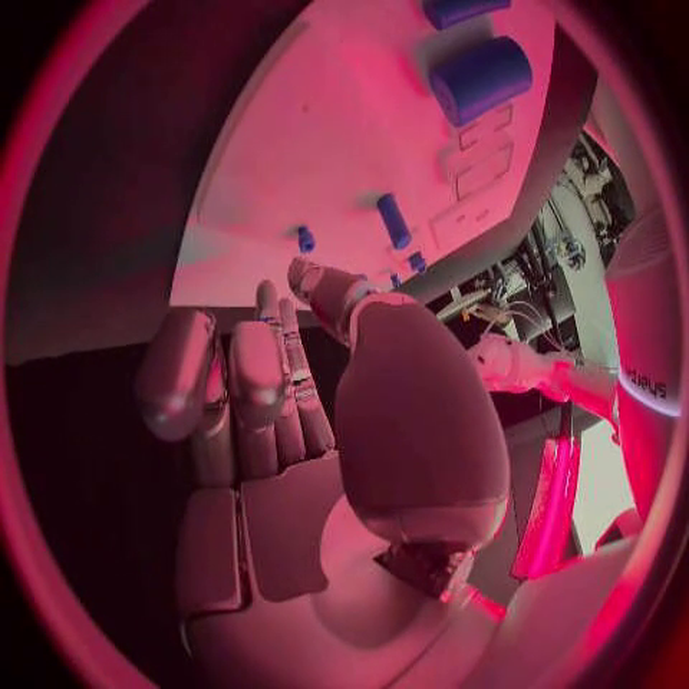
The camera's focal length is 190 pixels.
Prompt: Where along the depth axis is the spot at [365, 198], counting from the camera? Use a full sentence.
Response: The estimated depth of the spot at [365, 198] from the camera is 15.2 centimeters.

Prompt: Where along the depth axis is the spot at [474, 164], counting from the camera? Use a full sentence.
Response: The estimated depth of the spot at [474, 164] from the camera is 11.7 centimeters.

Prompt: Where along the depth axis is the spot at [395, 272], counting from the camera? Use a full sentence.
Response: The estimated depth of the spot at [395, 272] from the camera is 31.9 centimeters.

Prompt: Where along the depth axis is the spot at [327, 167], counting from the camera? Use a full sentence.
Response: The estimated depth of the spot at [327, 167] from the camera is 11.1 centimeters.

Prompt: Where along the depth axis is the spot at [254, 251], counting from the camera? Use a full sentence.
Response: The estimated depth of the spot at [254, 251] from the camera is 15.4 centimeters.

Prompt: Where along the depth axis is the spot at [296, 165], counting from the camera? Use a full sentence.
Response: The estimated depth of the spot at [296, 165] from the camera is 10.1 centimeters.

